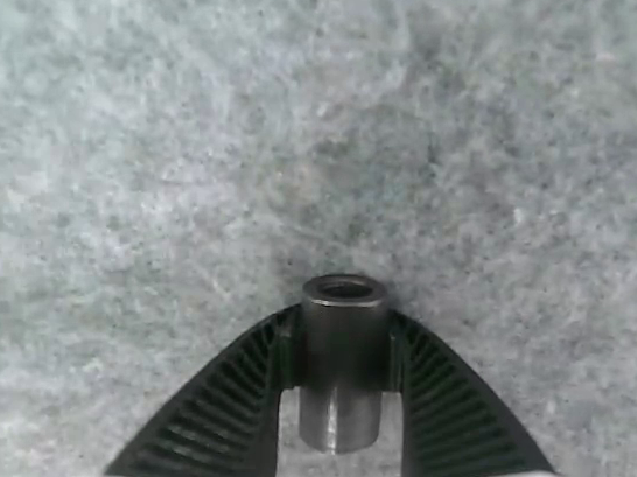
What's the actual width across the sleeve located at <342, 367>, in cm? ~1.9 cm
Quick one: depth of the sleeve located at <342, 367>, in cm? ~10.8 cm
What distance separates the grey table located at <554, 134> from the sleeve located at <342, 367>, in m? ~0.065 m
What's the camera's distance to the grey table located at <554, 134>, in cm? ~10.8 cm
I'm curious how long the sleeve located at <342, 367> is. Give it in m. ~0.038 m
